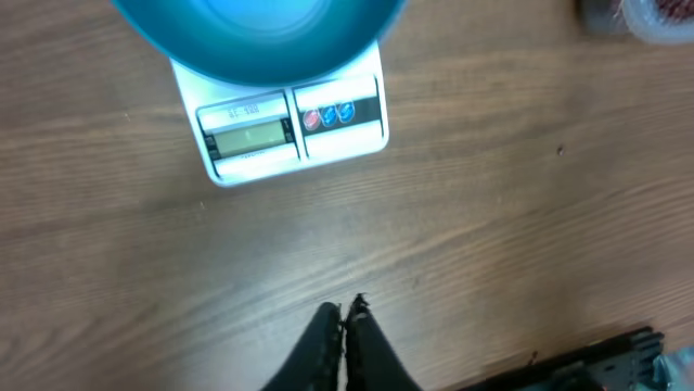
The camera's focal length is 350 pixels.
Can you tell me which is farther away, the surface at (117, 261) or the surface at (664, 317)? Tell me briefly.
The surface at (664, 317) is further away.

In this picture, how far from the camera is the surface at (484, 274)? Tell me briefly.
38.3 centimeters, roughly.

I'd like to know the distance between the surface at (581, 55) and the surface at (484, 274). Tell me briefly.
Best guess: 23.9 centimeters.

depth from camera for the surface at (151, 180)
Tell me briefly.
28.3 centimeters.

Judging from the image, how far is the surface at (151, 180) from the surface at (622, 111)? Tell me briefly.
Roughly 46.3 centimeters.

